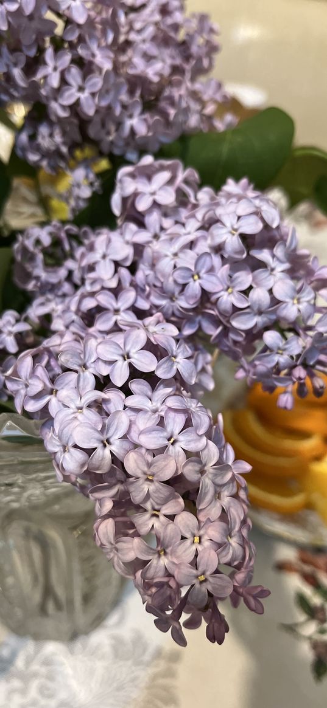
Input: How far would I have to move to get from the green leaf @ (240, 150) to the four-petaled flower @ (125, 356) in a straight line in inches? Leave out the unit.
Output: 5.6
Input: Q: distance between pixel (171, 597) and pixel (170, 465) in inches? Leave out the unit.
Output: 1.6
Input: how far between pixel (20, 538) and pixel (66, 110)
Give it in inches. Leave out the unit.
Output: 8.0
